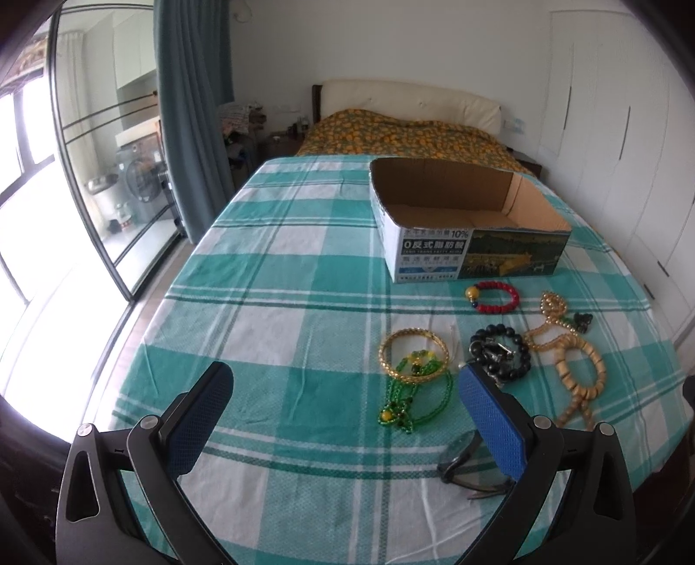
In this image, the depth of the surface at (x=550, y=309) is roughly 28.2 centimeters.
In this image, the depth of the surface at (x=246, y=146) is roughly 197.4 centimeters.
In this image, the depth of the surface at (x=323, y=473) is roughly 17.4 centimeters.
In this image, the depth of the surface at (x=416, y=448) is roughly 18.7 centimeters.
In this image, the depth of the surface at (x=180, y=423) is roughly 6.6 centimeters.
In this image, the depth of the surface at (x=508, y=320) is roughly 28.1 centimeters.
